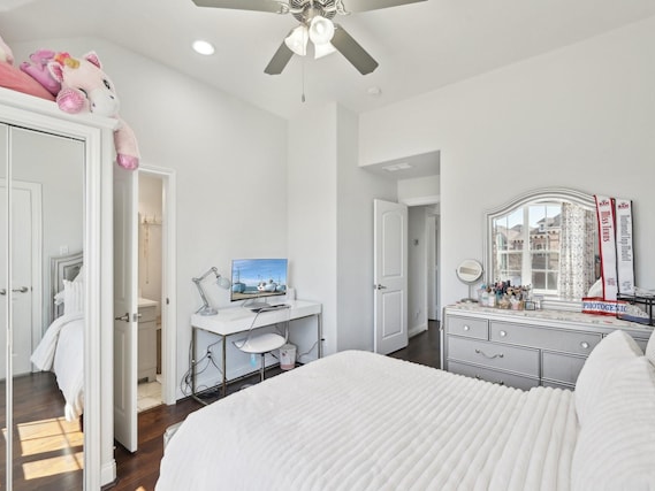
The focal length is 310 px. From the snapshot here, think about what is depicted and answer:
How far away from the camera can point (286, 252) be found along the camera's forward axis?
3894mm

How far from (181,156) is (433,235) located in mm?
4428

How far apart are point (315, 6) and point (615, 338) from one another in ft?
7.40

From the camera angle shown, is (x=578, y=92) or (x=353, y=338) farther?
(x=353, y=338)

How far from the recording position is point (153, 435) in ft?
7.64

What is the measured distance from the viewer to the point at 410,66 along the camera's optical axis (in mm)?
2791

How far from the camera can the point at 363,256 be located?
3819 mm

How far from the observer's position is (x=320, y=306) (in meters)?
3.51

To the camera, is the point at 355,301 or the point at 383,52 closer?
the point at 383,52

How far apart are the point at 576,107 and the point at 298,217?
2.78 meters

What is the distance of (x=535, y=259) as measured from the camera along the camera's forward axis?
2673 mm

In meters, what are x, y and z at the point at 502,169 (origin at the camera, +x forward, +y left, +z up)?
(2.83, -1.57, 0.68)

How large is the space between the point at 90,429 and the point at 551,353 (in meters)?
2.88

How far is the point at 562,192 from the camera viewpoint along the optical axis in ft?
8.32

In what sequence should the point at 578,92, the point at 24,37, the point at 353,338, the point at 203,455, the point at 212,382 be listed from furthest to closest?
the point at 353,338 → the point at 212,382 → the point at 578,92 → the point at 24,37 → the point at 203,455

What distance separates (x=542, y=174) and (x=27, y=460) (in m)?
3.83

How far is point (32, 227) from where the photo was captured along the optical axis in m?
1.55

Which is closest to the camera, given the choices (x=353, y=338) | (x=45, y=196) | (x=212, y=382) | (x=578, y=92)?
(x=45, y=196)

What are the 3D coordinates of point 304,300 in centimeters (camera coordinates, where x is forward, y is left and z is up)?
(369, 27, -65)

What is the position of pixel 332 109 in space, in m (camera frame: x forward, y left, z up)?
(3.51, -0.05, 1.51)

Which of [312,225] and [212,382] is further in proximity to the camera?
[312,225]

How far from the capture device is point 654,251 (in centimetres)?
223

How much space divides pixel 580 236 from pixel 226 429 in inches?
111
